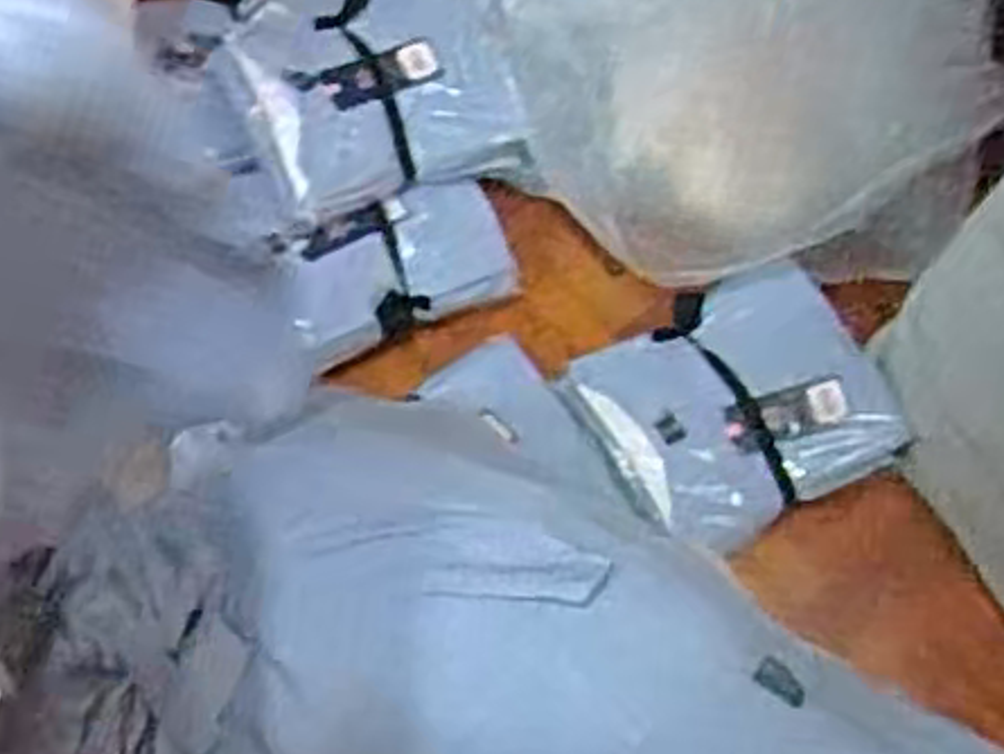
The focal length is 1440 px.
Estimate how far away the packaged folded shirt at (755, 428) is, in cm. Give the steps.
Opposite edges: (617, 482), (861, 347)
True size ≈ 25.7 cm
Apparent size = sqrt((861 - 617)^2 + (482 - 347)^2) = 279 px
Depth = focal length * true size / apparent size = 1440 * 25.7 / 279 = 132.6 cm
